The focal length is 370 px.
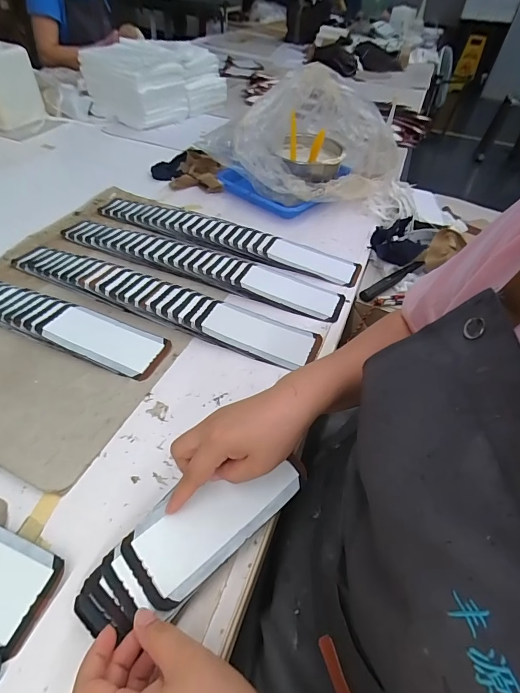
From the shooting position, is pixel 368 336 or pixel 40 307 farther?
pixel 40 307

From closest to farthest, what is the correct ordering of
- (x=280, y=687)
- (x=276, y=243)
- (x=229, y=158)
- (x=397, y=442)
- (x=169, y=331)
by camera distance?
(x=397, y=442) → (x=280, y=687) → (x=169, y=331) → (x=276, y=243) → (x=229, y=158)

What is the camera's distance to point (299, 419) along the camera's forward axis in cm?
30.7

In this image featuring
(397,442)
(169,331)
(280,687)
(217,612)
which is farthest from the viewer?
(169,331)

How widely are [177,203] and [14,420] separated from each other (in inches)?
20.96

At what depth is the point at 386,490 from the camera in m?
0.232

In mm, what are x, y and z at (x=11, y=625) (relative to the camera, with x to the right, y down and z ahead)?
(-188, 211, 280)

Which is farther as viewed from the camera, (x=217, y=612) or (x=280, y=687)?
(x=280, y=687)

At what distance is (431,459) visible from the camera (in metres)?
0.223

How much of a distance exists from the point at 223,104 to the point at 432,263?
979 millimetres

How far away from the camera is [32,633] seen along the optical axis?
27.9 cm

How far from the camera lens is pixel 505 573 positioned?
17.2 centimetres

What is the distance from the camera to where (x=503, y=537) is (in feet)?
0.584

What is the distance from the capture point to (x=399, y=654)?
0.642 ft

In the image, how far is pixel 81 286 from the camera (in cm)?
54.6

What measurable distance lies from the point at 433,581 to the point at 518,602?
3.7 centimetres

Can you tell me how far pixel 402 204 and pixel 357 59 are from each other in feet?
5.141

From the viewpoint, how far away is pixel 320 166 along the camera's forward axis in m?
0.752

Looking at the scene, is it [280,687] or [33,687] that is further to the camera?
[280,687]

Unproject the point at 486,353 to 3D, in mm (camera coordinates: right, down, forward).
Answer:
(138, 4, 226)

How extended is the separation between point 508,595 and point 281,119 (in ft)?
2.781

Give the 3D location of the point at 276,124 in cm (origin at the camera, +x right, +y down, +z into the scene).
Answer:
(3.4, -46.6, 77.7)

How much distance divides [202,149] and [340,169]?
30.7 cm
